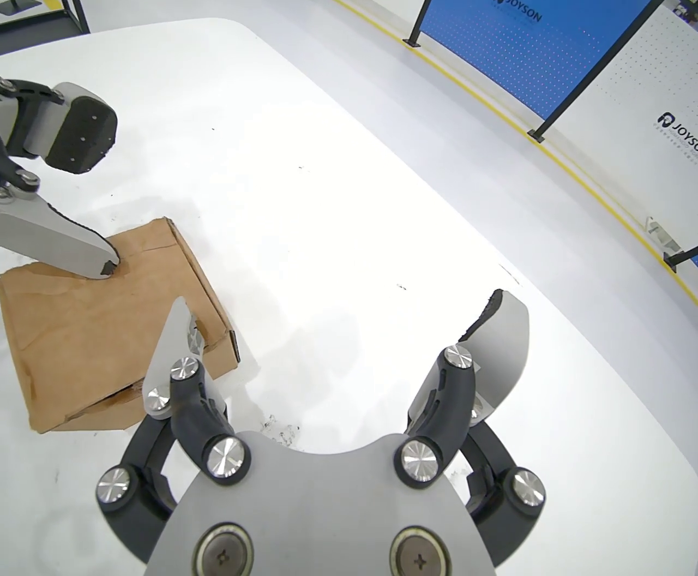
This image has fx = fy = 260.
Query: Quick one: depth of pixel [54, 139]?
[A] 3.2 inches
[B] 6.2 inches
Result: [B]
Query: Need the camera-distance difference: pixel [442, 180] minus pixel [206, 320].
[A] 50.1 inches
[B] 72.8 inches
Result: [A]
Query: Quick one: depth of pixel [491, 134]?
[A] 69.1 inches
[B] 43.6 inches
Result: [A]
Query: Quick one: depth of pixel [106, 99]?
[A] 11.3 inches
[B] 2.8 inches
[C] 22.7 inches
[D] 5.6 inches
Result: [A]
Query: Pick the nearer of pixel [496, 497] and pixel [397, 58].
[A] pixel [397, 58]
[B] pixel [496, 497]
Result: [B]
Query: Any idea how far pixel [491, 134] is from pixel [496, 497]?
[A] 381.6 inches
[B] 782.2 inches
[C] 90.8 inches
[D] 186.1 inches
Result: [C]
